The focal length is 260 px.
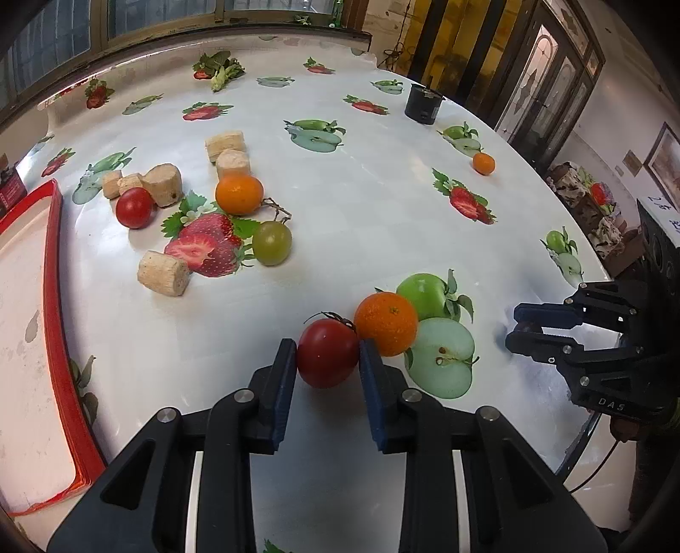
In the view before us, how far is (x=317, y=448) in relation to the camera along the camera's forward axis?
11.4 centimetres

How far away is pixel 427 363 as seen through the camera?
0.151 metres

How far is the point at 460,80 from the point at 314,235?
4.812ft

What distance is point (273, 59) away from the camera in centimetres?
45.4

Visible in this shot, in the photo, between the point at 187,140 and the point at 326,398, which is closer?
the point at 326,398

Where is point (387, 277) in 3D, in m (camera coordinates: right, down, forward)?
(0.043, -0.001, 0.181)

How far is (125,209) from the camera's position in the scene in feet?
0.495

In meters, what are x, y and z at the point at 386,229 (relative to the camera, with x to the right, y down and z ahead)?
(0.049, -0.041, 0.208)

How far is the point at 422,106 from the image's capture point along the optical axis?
0.356m

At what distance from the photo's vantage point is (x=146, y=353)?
0.404 feet

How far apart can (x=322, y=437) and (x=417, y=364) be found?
7.2 centimetres

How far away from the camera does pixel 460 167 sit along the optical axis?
0.310 metres

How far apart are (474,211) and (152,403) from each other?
1.086 ft

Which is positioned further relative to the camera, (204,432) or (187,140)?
(187,140)

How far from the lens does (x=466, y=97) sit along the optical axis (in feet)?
3.471

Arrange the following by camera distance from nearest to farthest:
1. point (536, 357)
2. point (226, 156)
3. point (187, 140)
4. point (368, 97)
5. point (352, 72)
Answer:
point (536, 357) → point (226, 156) → point (187, 140) → point (368, 97) → point (352, 72)

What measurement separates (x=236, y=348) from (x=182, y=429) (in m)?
0.074

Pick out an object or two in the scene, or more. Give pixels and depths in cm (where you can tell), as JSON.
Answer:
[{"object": "red tomato", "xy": [327, 353], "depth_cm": 11.4}, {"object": "orange", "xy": [386, 323], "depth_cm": 12.9}, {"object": "red tray", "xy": [53, 298]}]
